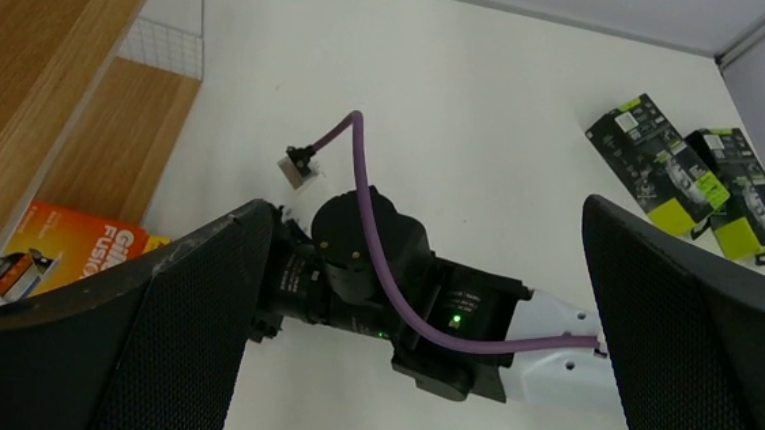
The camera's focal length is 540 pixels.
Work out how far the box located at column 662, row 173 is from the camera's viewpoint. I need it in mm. It's roughly 683 mm from the lens.
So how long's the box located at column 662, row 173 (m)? It's 0.177 m long.
